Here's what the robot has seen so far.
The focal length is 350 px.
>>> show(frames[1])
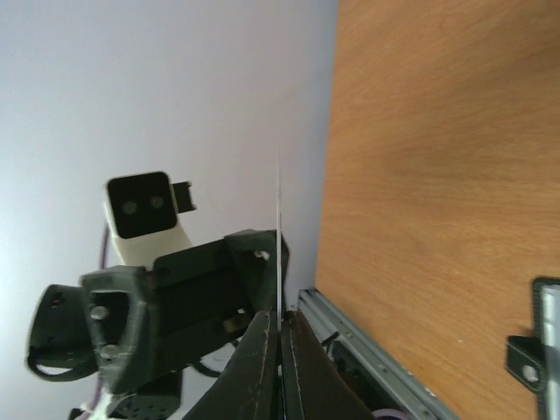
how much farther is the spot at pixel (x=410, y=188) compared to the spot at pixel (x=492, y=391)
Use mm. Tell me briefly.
by 121 millimetres
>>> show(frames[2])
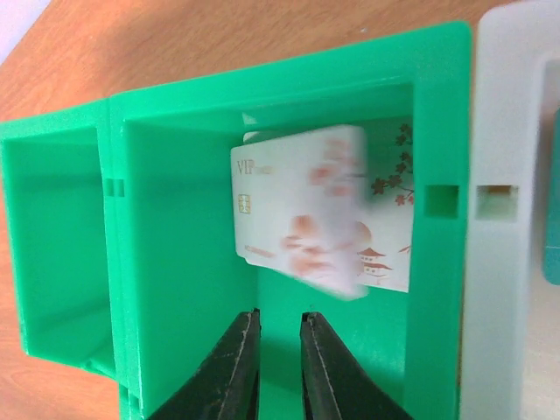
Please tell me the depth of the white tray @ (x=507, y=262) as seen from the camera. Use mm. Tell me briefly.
About 64 millimetres from the camera.
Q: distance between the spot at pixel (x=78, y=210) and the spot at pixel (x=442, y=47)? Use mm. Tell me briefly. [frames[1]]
Just about 629 millimetres.
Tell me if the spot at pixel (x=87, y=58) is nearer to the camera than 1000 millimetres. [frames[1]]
Yep
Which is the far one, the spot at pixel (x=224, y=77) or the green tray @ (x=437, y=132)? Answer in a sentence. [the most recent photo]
The spot at pixel (x=224, y=77) is the more distant one.
